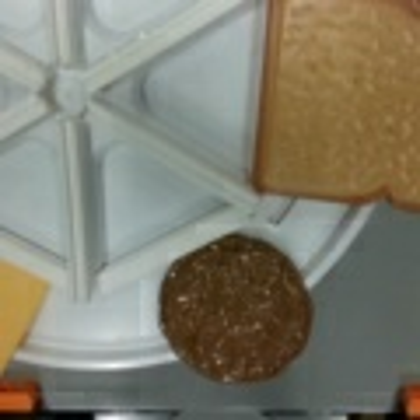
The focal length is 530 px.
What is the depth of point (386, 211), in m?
0.327
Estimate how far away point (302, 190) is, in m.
0.221
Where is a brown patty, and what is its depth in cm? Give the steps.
Pixel: (236, 320)
Edges: (162, 308), (309, 308)
Span in pixels = 309 − 162 = 147 px
Real span ≈ 6.9 cm
Depth = focal length × real span ÷ span in pixels = 530 × 6.9 ÷ 147 = 24.9 cm
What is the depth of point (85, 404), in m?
0.392
